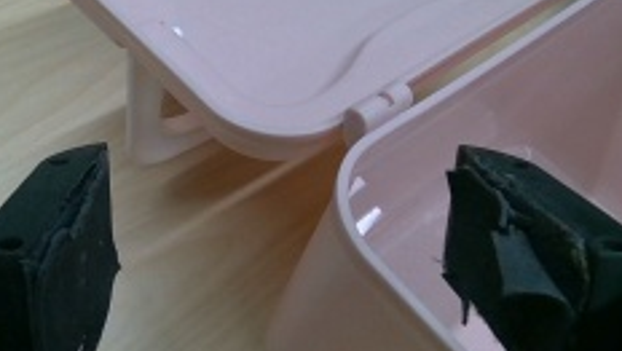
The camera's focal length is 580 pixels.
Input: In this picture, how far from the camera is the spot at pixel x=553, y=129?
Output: Estimated at 32.1 cm.
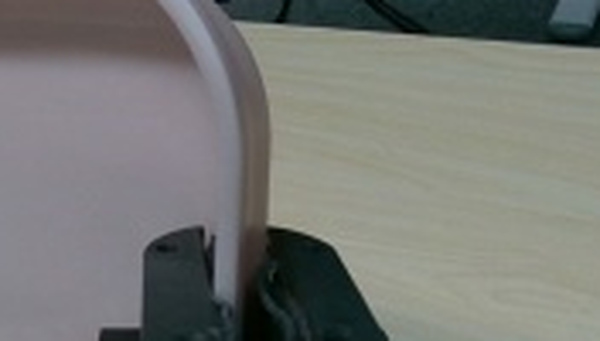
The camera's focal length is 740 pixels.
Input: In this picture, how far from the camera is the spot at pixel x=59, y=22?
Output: Estimated at 12.1 cm.
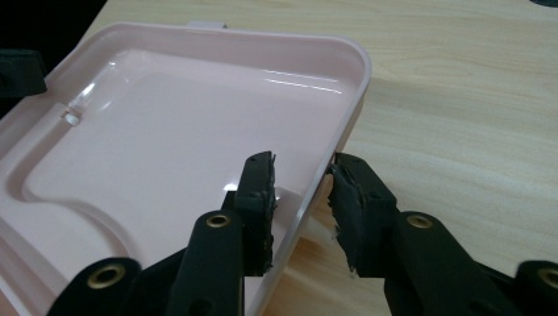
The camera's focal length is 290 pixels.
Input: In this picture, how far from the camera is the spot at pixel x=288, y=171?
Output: Estimated at 14.9 cm.
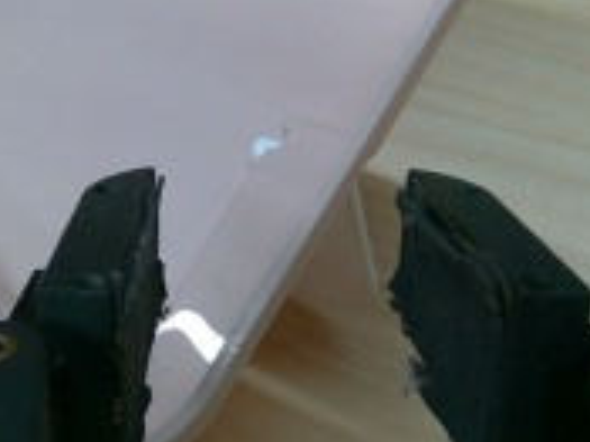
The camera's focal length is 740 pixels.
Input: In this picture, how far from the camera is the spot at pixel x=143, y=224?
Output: Estimated at 8.6 cm.
